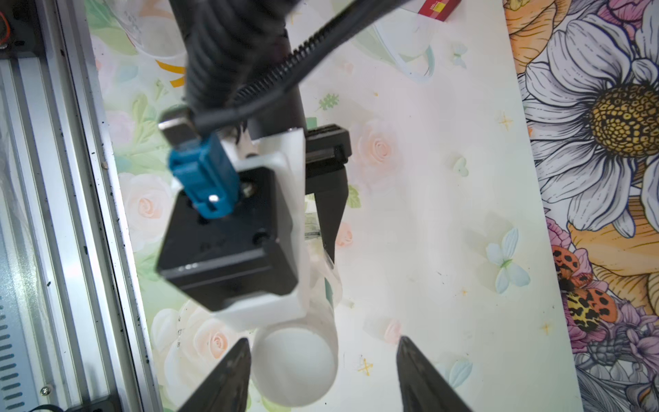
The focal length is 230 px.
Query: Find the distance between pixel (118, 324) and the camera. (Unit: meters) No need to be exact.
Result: 0.30 meters
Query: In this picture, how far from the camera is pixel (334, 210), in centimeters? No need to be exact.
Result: 15 centimeters
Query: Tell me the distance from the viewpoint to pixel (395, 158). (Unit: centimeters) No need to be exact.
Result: 39 centimeters
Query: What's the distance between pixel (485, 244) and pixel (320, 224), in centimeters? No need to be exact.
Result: 41 centimeters
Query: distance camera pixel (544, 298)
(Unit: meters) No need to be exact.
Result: 0.45 meters
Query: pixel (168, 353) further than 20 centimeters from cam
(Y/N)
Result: Y
